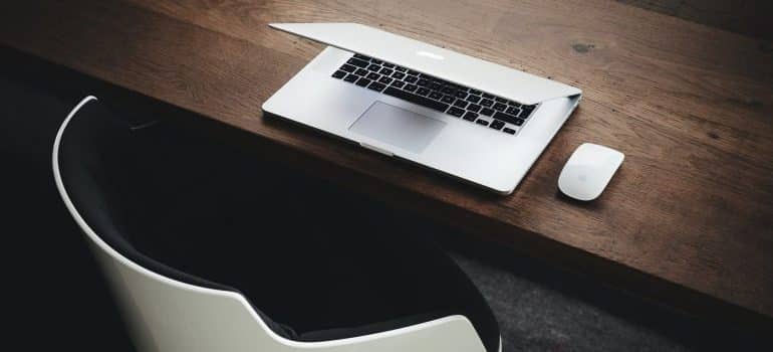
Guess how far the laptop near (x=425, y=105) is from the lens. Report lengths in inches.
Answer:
62 in
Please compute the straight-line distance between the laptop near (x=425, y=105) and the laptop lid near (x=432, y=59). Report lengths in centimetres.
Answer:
9 cm
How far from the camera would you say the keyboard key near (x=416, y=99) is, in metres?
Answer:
1.60 m
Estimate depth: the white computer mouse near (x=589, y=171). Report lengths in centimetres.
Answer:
148 cm
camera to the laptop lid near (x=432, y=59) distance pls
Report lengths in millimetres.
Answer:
1511 mm
